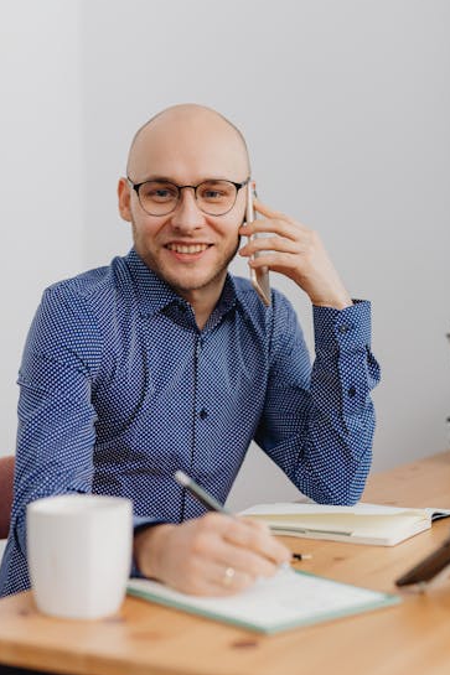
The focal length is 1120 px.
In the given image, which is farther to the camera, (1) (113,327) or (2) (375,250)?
(2) (375,250)

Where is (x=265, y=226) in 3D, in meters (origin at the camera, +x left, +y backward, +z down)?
(-0.06, -1.52, -0.15)

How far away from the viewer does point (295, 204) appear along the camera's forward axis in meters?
2.76

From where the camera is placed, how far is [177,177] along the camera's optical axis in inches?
61.2

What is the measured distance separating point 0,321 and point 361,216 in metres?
0.89

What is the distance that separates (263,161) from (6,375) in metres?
0.82

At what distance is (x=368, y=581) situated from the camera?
1149 millimetres

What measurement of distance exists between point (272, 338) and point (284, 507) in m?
0.31

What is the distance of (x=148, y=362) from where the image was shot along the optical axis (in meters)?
1.59

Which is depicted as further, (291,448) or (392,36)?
(392,36)

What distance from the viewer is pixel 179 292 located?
5.36 ft

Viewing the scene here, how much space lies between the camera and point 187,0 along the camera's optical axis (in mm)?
2865

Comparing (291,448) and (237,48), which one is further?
(237,48)

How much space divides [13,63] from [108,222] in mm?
485

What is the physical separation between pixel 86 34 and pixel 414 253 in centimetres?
105

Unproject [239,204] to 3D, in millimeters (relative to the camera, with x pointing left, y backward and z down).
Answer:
(-21, -1597, -189)

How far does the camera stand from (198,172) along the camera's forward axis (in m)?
1.55

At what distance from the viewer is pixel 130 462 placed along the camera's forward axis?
1.59 metres

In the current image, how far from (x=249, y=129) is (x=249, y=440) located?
126cm

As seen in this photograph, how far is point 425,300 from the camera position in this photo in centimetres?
264

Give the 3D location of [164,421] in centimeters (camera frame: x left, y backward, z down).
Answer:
(9, -160, 12)
